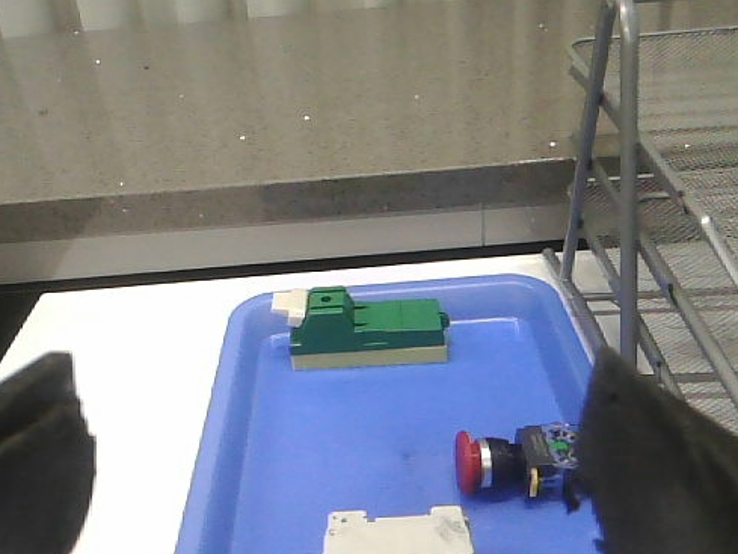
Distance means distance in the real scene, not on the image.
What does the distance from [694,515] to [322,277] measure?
1.948ft

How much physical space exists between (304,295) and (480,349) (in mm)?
139

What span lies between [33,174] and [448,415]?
0.445m

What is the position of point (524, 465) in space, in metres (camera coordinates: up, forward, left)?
(-0.108, 0.438, -0.089)

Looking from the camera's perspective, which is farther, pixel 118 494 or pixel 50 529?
pixel 118 494

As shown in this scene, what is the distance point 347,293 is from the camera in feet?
1.830

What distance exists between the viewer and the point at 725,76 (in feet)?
1.910

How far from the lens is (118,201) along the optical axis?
63.6 centimetres

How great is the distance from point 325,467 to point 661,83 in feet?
1.261

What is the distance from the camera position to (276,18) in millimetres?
1107

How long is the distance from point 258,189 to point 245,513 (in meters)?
0.285

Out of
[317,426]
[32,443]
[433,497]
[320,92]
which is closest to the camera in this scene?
[32,443]

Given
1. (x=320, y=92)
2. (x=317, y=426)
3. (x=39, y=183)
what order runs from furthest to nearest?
(x=320, y=92), (x=39, y=183), (x=317, y=426)

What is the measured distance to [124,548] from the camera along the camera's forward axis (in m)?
0.438

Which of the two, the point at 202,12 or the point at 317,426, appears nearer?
the point at 317,426

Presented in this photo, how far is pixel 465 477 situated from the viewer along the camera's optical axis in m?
0.444

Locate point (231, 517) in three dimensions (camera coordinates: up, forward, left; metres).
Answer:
(-0.141, 0.444, 0.081)

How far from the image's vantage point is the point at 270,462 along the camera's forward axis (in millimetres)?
484

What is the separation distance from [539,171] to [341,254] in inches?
7.44

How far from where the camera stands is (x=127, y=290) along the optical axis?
0.674m

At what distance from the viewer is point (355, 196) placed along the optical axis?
0.642m

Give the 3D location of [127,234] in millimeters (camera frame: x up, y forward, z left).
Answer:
(38, 658, 217)

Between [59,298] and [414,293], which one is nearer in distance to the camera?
[414,293]
